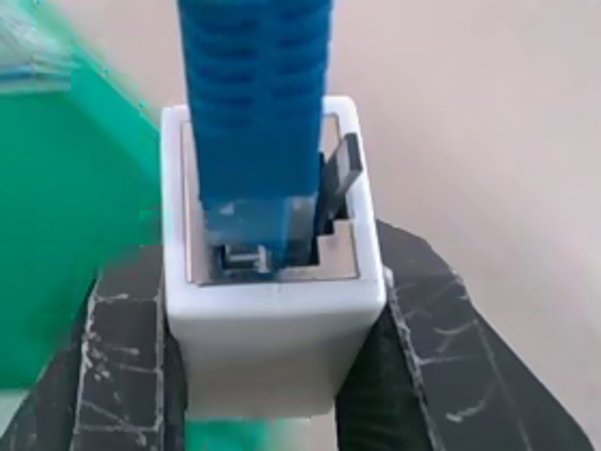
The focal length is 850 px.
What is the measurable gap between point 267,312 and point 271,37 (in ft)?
0.082

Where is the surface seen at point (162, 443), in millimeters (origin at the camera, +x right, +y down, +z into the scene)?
(-10, 16, 63)

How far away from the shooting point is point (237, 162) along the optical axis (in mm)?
66

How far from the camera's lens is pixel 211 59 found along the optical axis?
60mm

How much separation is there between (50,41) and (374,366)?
0.340ft

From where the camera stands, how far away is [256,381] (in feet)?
0.276

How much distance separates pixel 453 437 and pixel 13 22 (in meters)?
0.121

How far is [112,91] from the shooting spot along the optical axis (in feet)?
0.509

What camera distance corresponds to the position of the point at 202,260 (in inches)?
2.94

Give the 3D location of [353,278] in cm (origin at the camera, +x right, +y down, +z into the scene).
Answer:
(0.4, 0.5, 7.5)

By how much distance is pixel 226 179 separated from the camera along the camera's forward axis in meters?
0.068

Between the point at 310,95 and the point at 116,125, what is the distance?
0.323 feet

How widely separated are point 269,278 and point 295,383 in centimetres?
1.5

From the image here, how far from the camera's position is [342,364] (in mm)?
83

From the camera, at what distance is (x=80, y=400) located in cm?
6.6

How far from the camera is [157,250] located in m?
0.085

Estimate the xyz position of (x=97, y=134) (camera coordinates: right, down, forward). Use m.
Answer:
(-0.038, -0.017, 0.155)
